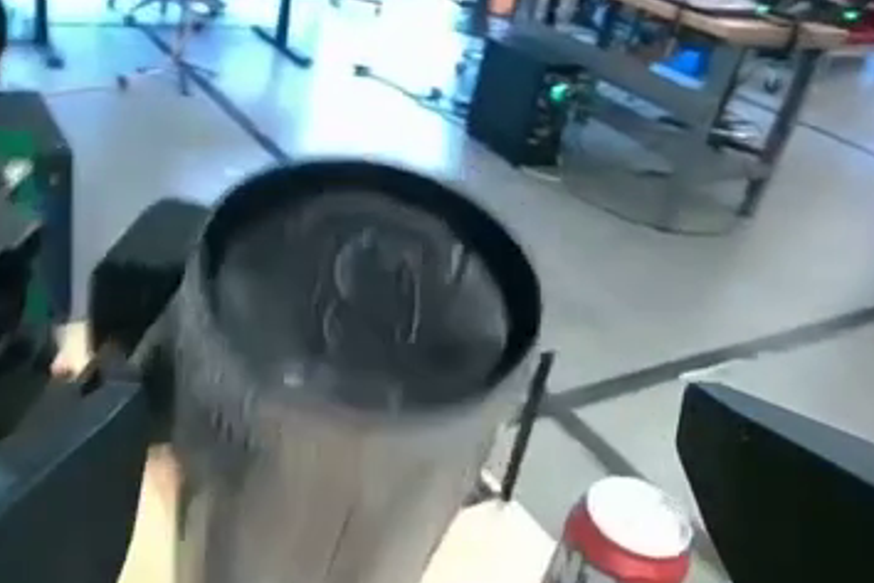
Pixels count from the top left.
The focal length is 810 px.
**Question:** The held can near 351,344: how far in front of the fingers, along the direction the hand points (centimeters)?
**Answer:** Looks like 1.9 cm.

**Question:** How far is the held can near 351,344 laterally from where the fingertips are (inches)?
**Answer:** 0.5 in to the left.

